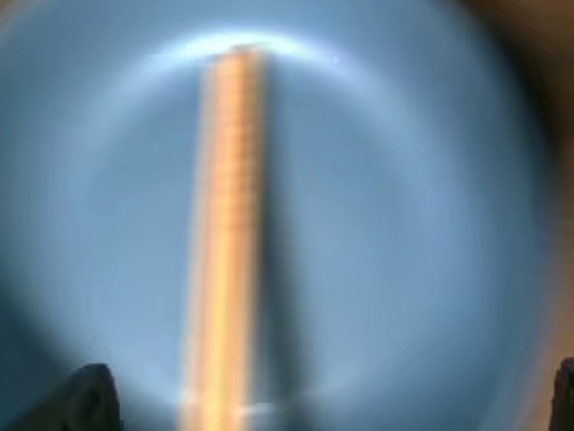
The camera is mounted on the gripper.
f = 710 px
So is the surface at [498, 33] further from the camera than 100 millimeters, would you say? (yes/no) Yes
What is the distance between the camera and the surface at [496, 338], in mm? About 209 millimeters from the camera.
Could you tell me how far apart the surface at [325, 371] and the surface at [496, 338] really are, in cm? Looks like 6.6 centimeters.
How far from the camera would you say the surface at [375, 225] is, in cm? It's 25.0 centimeters away.
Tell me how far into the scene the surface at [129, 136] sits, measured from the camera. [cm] 27.0 centimeters, roughly.
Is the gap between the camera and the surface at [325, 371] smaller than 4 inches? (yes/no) No
